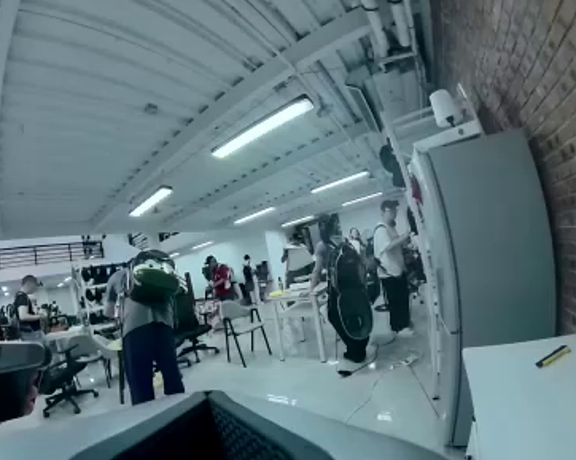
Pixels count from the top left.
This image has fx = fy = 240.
Guess how far point (319, 327) is from the lens. Answer: Close to 2.48 m.
Is point (147, 112) or is point (290, 292) the farther one from the camera? Answer: Point (290, 292) is further away.
Is point (285, 223) nearer to the camera than point (264, 371), or the other way round? Answer: It looks like point (264, 371) is nearer.
